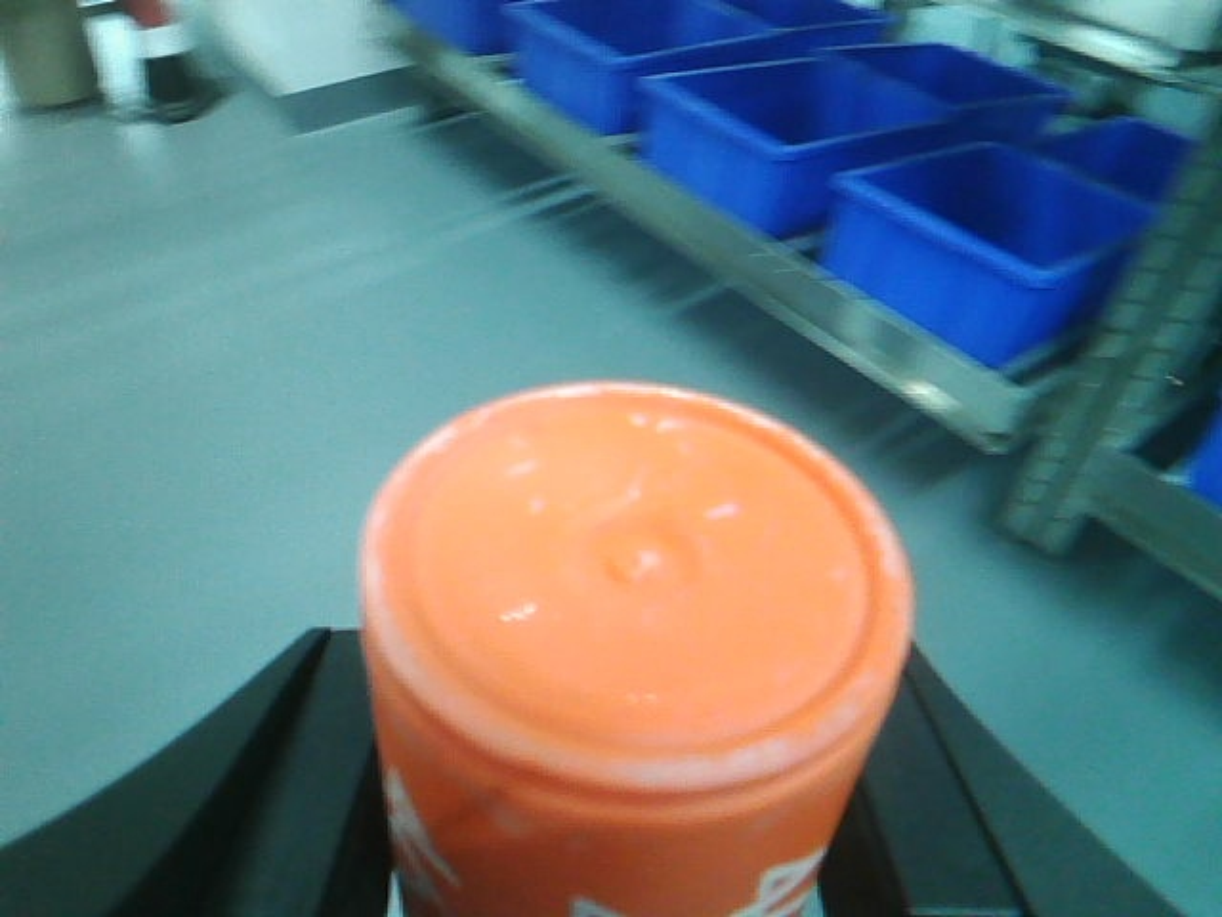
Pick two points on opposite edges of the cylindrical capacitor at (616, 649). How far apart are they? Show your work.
Real size ~ 4.9 cm
Edge pixels: (365, 649), (907, 649)
Size in the image = 907 - 365 = 542 px
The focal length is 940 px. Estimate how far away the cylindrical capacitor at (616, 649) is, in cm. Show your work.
Depth = focal length * real size / size in the image = 940 * 4.9 / 542 = 8.5 cm
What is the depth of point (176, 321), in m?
1.910
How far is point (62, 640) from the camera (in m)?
1.384
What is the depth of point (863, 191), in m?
1.413
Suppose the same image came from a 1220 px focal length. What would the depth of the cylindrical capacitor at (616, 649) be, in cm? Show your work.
Depth = focal length * real size / size in the image = 1220 * 4.9 / 542 = 11.0 cm
